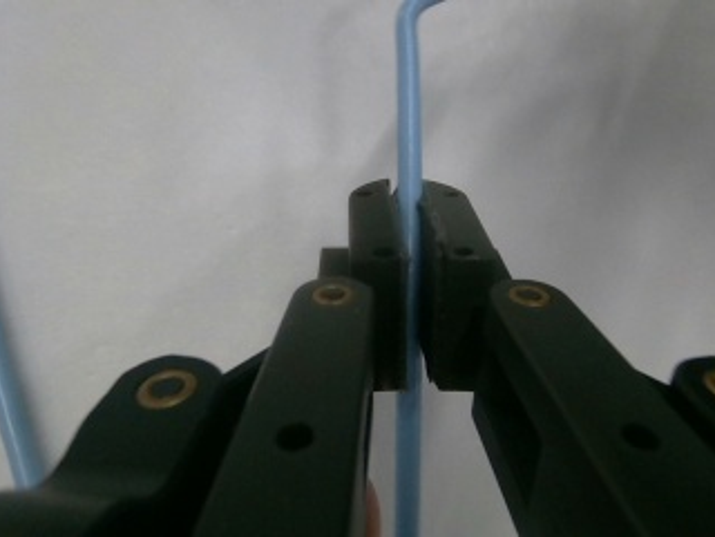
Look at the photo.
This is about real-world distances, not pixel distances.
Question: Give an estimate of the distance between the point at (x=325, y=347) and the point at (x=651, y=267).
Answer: around 12.0 centimetres

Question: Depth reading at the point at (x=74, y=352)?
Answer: around 10.3 centimetres

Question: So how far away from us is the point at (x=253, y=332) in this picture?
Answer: around 11.2 centimetres

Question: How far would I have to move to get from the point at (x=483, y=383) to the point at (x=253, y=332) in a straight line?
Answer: around 5.5 centimetres

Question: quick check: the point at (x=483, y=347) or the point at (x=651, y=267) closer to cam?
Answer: the point at (x=483, y=347)

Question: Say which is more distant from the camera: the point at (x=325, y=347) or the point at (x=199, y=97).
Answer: the point at (x=199, y=97)

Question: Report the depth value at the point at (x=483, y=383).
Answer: around 8.2 centimetres

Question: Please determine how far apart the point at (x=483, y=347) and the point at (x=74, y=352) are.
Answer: around 8.3 centimetres

